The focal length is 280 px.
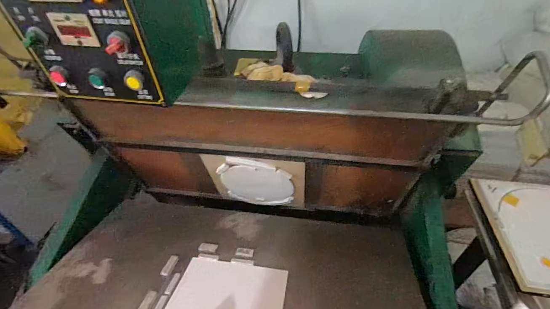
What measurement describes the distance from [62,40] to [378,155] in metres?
0.682

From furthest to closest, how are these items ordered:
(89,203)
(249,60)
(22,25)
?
1. (249,60)
2. (89,203)
3. (22,25)

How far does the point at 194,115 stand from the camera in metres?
0.778

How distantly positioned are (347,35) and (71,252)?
197.9 centimetres

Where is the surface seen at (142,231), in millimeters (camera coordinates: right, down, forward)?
(-418, 242, 884)

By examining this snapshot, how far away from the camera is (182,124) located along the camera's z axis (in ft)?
2.584

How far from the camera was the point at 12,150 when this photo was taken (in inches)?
57.69

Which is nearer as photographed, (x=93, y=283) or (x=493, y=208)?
(x=93, y=283)

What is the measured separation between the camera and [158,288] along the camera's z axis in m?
0.685

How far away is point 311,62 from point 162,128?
2.587 feet

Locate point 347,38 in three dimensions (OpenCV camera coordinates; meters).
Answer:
(0.519, -0.832, 2.008)

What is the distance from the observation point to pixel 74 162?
1.654 m

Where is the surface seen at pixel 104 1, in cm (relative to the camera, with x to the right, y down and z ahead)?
(-19.7, -17.7, 32.4)

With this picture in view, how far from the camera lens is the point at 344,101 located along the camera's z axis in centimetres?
64.3

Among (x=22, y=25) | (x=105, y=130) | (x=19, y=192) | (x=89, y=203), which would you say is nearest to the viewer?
(x=22, y=25)

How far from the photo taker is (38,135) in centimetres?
149.4

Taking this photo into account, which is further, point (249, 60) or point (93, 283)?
point (249, 60)

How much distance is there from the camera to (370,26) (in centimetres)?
195.1

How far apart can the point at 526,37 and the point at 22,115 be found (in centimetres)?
269.0

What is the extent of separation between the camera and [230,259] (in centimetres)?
76.8

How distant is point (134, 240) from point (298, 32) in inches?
62.59

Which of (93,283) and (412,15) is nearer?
(93,283)

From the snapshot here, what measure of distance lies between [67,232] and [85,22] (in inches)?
29.38
